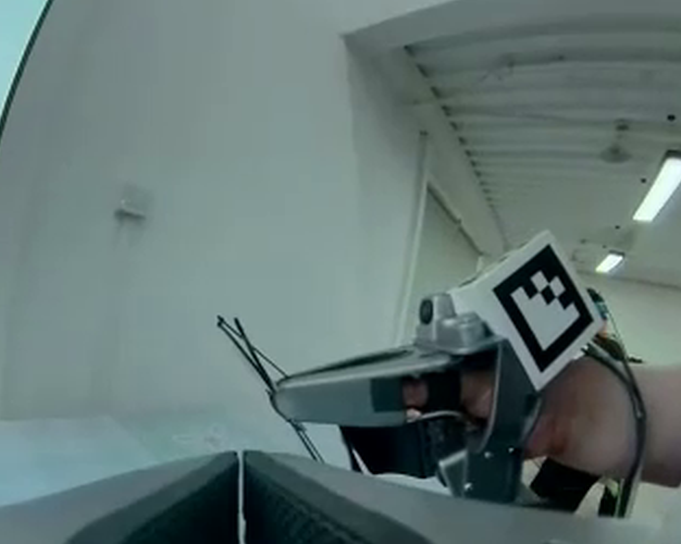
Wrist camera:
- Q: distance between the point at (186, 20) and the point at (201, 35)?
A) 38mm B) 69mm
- B) 69mm
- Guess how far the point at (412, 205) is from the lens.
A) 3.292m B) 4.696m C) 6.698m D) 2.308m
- D) 2.308m
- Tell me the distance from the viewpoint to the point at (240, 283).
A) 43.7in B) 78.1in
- A) 43.7in
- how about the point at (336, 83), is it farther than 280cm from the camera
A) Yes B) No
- B) No
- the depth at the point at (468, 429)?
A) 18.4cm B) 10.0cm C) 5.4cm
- A) 18.4cm
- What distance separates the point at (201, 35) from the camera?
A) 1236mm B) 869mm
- B) 869mm
